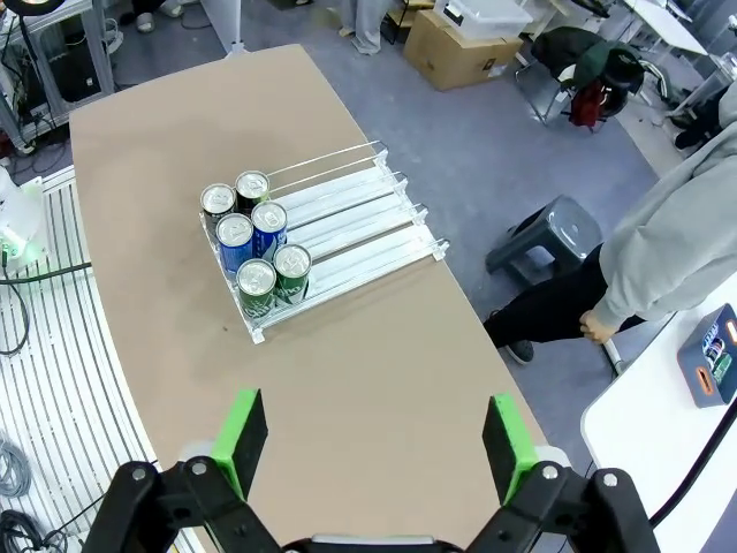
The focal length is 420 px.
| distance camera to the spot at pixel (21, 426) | 59 centimetres |
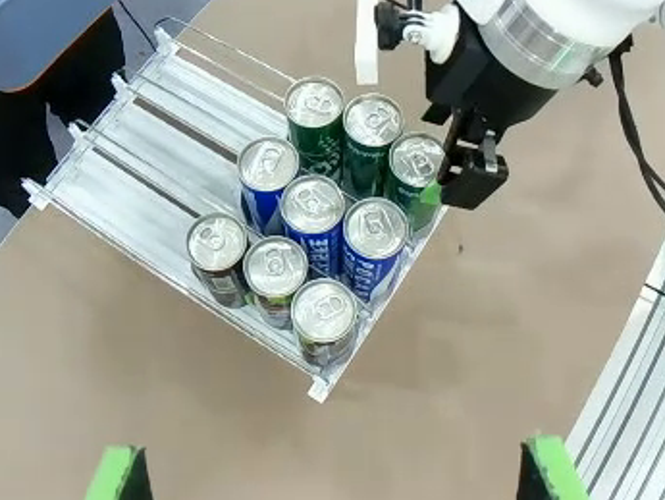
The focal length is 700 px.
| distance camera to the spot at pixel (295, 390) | 64 centimetres |
